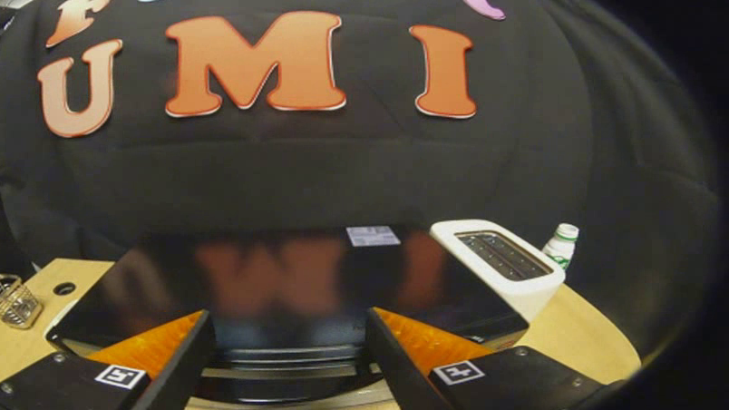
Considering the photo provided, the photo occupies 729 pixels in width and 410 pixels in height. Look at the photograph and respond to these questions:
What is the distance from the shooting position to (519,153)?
0.730 m

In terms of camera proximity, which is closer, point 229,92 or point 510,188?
point 229,92

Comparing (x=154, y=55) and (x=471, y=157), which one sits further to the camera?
(x=471, y=157)

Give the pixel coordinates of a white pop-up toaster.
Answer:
(503,262)

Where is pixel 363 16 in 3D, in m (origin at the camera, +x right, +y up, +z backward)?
(0.032, 0.474, -0.518)

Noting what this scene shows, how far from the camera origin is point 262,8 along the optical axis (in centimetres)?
45.9

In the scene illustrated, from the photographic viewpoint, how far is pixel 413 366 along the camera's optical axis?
0.299 ft

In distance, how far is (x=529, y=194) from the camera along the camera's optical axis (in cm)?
78.5

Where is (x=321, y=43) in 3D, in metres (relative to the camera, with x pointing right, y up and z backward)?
(-0.066, 0.389, -0.519)

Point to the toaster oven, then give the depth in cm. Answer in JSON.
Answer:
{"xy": [283, 285], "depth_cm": 23.0}

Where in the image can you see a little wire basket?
[13,300]

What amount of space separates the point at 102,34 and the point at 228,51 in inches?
14.86

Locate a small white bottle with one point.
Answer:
(561, 244)

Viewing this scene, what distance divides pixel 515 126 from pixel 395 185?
0.409m

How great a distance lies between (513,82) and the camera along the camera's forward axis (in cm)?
65.9

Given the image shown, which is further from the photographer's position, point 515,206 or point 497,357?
point 515,206

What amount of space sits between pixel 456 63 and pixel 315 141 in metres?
0.416

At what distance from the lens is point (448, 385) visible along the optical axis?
0.230ft

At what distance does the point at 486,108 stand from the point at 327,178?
459 millimetres

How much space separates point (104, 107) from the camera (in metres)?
0.437

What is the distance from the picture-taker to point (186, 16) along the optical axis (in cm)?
42.0
